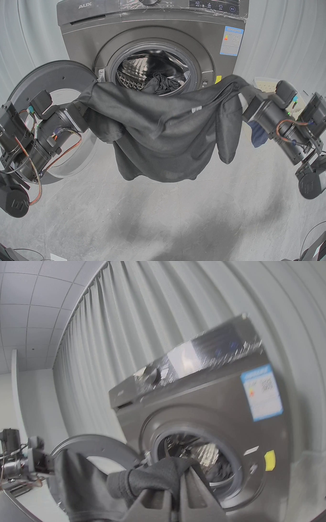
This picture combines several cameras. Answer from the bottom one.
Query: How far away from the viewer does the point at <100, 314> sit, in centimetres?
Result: 138.4 cm.
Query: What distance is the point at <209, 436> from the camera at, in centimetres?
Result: I'd estimate 31.0 cm.
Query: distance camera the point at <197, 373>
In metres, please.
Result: Around 0.295 m.
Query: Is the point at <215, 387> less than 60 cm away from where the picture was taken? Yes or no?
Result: yes
